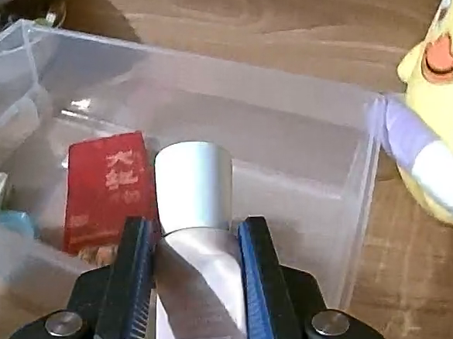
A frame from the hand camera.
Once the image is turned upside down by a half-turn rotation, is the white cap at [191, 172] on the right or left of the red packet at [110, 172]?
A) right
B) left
B
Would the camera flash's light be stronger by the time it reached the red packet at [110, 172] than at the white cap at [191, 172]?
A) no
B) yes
A
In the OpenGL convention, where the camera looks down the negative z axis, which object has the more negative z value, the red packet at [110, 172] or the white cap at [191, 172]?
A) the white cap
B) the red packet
B
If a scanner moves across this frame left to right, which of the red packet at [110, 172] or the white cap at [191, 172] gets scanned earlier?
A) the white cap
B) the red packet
B
